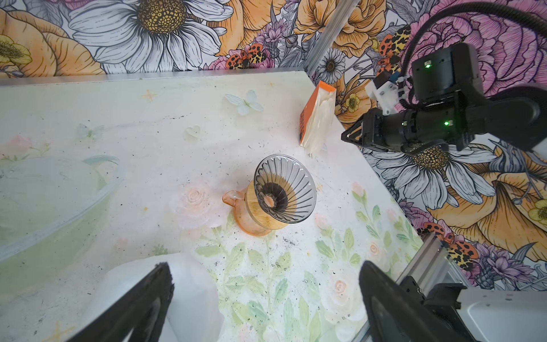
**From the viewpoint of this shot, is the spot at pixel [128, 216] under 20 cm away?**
No.

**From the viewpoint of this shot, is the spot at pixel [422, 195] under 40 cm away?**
No.

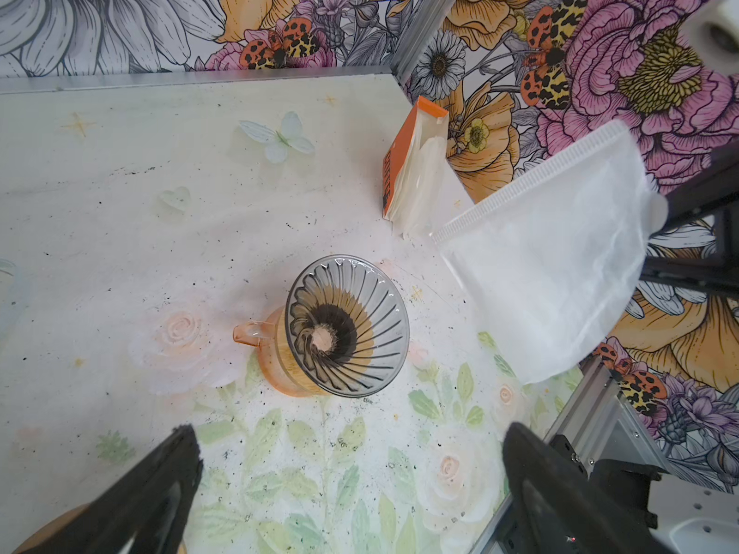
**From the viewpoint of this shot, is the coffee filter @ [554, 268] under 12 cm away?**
No.

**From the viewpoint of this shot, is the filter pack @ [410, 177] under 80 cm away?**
Yes.

